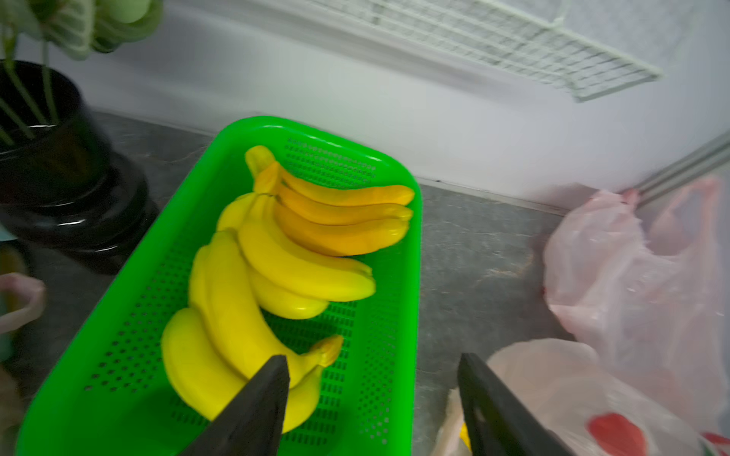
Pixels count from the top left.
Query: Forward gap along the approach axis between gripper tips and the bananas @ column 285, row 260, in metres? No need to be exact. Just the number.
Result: 0.16
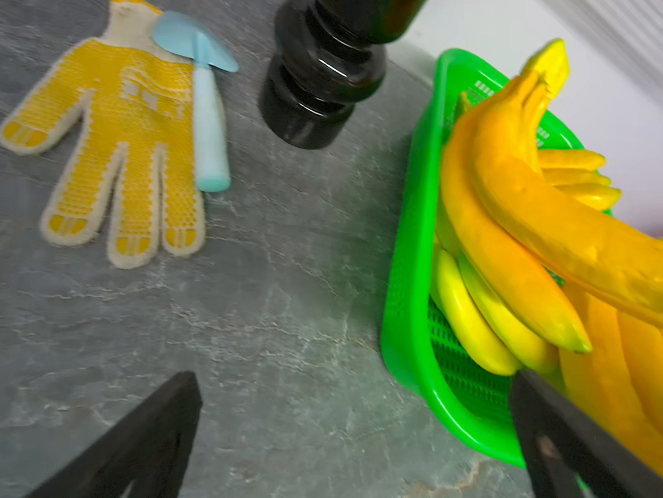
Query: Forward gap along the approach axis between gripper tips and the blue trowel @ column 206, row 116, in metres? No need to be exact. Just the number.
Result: 0.20
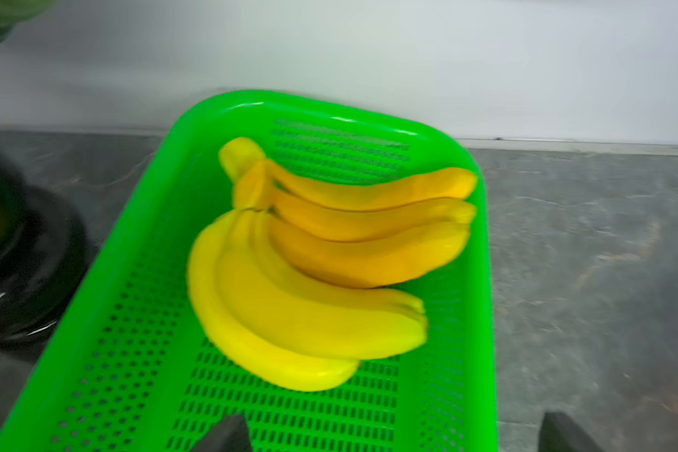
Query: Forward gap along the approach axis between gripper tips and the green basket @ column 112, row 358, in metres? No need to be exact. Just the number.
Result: 0.12
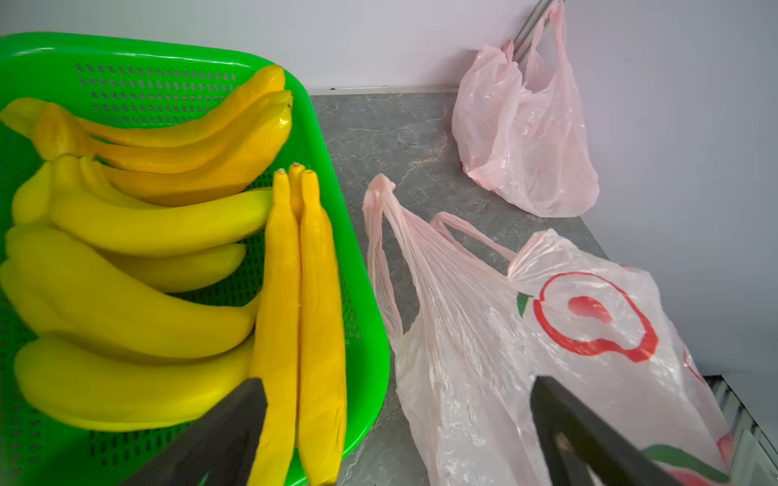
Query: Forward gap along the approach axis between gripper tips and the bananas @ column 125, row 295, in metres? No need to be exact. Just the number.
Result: 0.08
